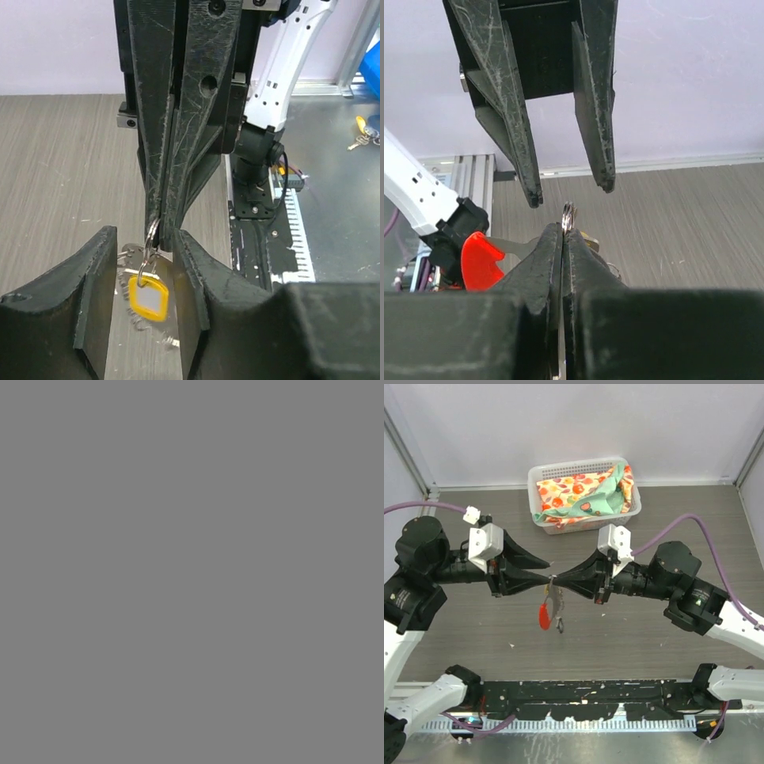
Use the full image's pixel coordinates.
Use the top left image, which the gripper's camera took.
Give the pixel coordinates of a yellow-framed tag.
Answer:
(149, 294)

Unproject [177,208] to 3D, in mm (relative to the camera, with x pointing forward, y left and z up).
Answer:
(165, 6, -9)

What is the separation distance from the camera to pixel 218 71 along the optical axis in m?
0.159

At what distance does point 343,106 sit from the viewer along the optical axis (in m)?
0.833

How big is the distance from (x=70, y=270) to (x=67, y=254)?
21.03 inches

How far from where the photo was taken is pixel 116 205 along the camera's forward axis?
65.0 centimetres

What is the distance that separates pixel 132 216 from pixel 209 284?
56.3 centimetres

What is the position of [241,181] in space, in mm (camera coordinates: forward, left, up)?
(674, -97, 16)

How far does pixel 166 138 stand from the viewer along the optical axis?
0.538 ft

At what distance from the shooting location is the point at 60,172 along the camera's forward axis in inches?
27.35

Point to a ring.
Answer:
[152, 234]

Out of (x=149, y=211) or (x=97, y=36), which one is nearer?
(x=149, y=211)

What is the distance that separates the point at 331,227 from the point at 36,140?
64.0 cm

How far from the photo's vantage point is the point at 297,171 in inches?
27.91

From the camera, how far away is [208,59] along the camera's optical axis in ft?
0.514

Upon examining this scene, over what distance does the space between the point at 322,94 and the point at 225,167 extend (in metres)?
0.336

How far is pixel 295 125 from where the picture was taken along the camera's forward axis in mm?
792

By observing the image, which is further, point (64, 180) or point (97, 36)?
point (97, 36)

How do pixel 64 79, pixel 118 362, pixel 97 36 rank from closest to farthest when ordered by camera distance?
pixel 118 362
pixel 97 36
pixel 64 79
